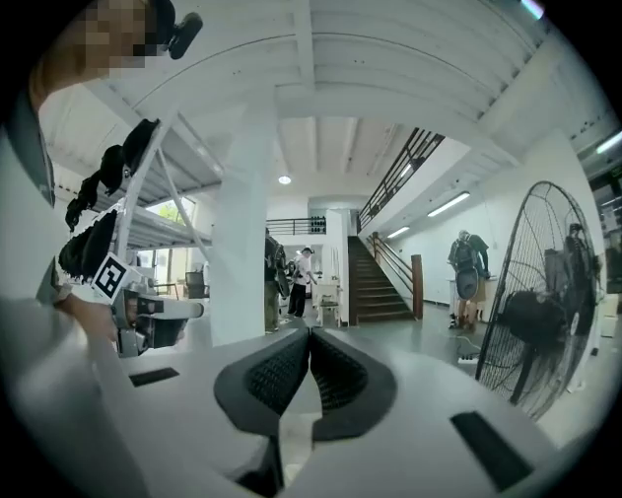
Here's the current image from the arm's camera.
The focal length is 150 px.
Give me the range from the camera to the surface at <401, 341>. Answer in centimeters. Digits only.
160.5
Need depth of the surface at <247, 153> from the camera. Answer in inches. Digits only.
31.0
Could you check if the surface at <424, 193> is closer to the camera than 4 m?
yep
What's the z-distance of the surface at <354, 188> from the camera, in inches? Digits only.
272.5
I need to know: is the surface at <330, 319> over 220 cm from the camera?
yep
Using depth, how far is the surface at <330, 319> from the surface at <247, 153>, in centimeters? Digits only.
305.7
